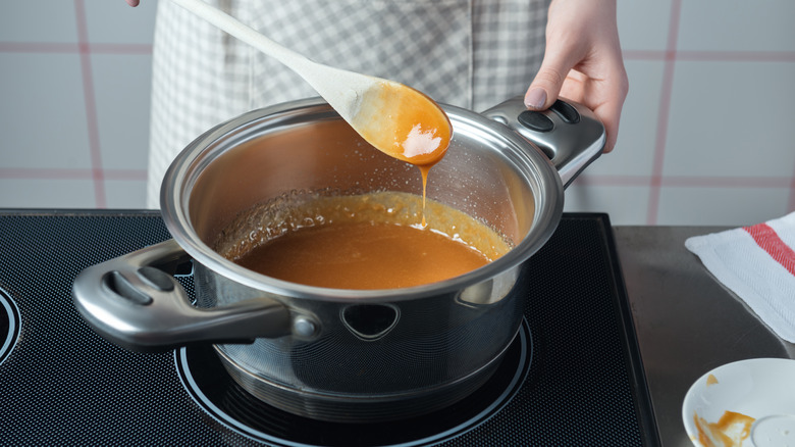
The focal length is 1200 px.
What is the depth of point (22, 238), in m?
0.775
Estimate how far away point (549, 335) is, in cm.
70.8
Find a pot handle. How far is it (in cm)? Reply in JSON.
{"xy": [164, 304], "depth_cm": 57.6}
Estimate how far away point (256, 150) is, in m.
0.735
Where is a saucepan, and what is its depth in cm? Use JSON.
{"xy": [342, 323], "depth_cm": 58.5}
